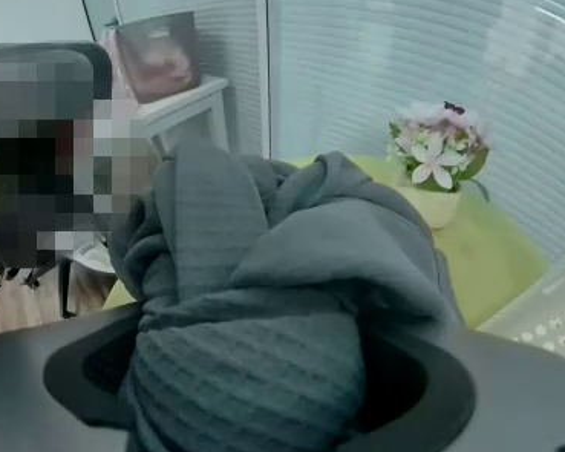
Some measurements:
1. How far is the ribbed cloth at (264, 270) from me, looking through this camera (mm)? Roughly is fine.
76 mm
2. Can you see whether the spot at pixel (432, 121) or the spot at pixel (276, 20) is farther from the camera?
the spot at pixel (276, 20)
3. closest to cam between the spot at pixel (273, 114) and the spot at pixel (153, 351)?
the spot at pixel (153, 351)
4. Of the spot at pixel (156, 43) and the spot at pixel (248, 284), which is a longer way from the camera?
the spot at pixel (156, 43)
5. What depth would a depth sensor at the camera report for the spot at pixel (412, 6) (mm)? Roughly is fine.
298 mm
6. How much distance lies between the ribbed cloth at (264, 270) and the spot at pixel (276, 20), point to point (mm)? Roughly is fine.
656 mm
